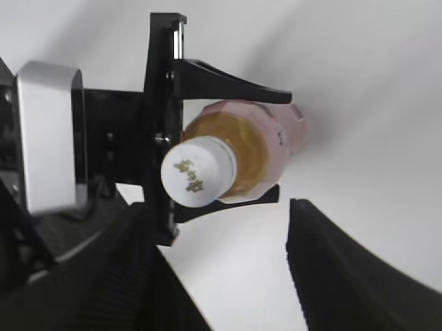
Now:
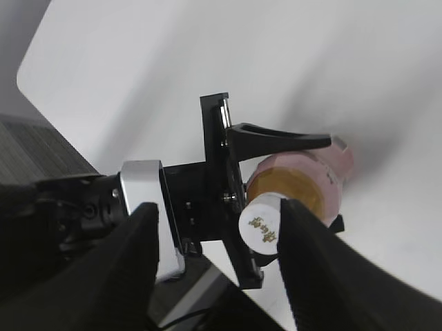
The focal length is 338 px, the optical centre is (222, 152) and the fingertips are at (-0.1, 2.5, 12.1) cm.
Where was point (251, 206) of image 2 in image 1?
[182, 147]
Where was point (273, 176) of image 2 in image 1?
[218, 122]
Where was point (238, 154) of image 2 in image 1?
[183, 91]
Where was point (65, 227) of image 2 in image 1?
out of view
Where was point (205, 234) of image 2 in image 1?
[124, 175]
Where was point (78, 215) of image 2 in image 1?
out of view
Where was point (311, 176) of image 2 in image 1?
[261, 131]
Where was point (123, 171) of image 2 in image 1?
[25, 71]
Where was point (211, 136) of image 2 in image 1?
[156, 64]
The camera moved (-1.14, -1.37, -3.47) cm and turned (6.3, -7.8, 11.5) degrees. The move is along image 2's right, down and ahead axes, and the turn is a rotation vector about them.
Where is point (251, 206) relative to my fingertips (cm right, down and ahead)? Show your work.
Match in image 1: (182, 147)
Lens distortion: small
With the camera's turn undone = (182, 147) rotated by (-6.3, 7.8, -11.5) degrees = (231, 187)
Shift in x = 231 − 251 = -20 px
Pixels from centre = 231 − 222 = 9 px
Depth = (focal length × move right − pixels from centre × move ahead) / shift = (338 × (-1.14) − 9 × (-3.47)) / (-20) = (-385.32 − (-31.23)) / (-20) = -354.09 / (-20) = 17.7 cm
Right of the camera = (x − centre x) × depth / focal length = (251 − 222) × 17.7 / 338 = 1.5 cm
Down from the camera = (y − centre y) × depth / focal length = (206 − 152) × 17.7 / 338 = 2.8 cm
From the fingertips = (right, down, depth) − fingertips = (1.5, 2.8, 17.7) − (-0.1, 2.5, 12.1) = (1.6, 0.3, 5.6) cm
Is that point where the fingertips would close? no
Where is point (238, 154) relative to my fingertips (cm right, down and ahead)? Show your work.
Match in image 1: (183, 91)
Lens distortion: small
With the camera's turn undone = (183, 91) rotated by (-6.3, 7.8, -11.5) degrees = (222, 133)
Shift in y = 133 − 154 = -21 px
Pixels from centre = 133 − 152 = -19 px
Depth = (focal length × move down − pixels from centre × move ahead) / shift = (338 × (-1.37) − (-19) × (-3.47)) / (-21) = (-463.06 − 65.93) / (-21) = -528.99 / (-21) = 25.2 cm
Right of the camera = (x − centre x) × depth / focal length = (238 − 222) × 25.2 / 338 = 1.2 cm
Down from the camera = (y − centre y) × depth / focal length = (154 − 152) × 25.2 / 338 = 0.1 cm
From the fingertips = (right, down, depth) − fingertips = (1.2, 0.1, 25.2) − (-0.1, 2.5, 12.1) = (1.3, -2.4, 13.1) cm
Is that point where the fingertips would close? no
